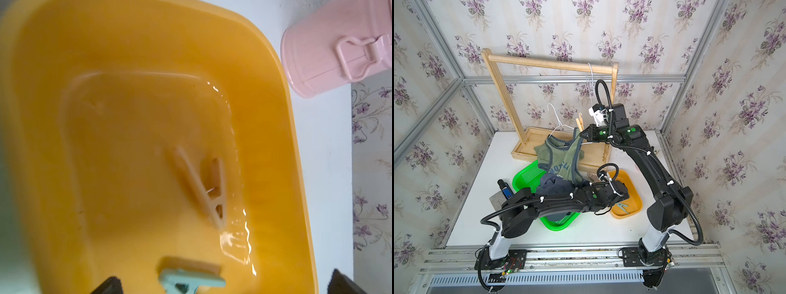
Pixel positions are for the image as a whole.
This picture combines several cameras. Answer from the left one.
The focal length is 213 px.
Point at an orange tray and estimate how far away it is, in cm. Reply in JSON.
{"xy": [26, 143], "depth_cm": 8.0}
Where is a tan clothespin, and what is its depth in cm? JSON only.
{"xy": [217, 200], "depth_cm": 19.1}
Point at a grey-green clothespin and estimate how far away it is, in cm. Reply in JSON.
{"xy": [189, 291], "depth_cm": 16.7}
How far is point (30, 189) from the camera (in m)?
0.08
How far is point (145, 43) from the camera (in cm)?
13.4
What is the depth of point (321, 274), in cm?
29.8
